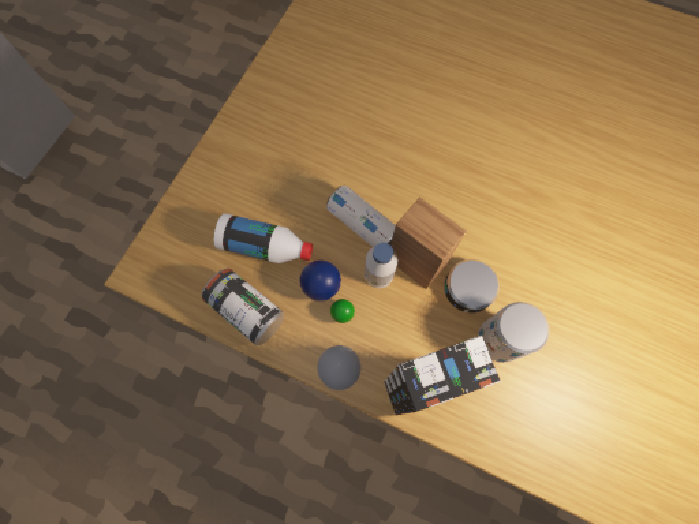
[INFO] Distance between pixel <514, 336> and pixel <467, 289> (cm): 12.2
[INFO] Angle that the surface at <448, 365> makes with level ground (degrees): 0
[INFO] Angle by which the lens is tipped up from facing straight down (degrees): 19
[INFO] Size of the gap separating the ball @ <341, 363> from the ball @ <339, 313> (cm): 3.9
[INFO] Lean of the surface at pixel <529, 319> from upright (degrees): 90
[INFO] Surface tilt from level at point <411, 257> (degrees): 90
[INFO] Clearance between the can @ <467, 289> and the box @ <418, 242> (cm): 1.2
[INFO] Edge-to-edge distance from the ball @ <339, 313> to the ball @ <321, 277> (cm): 0.8
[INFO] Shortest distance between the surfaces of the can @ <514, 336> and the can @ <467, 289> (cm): 1.6
